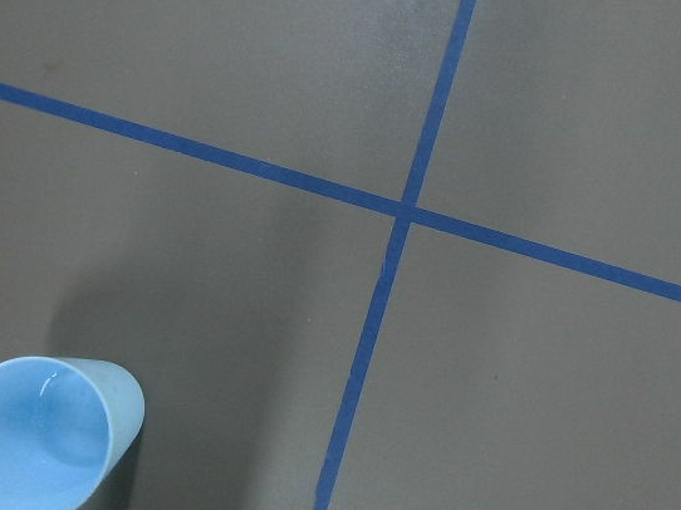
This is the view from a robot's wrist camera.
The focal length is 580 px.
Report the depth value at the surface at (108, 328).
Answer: 14.2in
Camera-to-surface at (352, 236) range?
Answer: 14.6in
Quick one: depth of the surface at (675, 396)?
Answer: 14.6in
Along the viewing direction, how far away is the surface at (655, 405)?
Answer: 14.5in
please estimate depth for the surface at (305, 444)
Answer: 14.2in
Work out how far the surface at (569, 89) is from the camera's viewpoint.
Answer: 15.1in
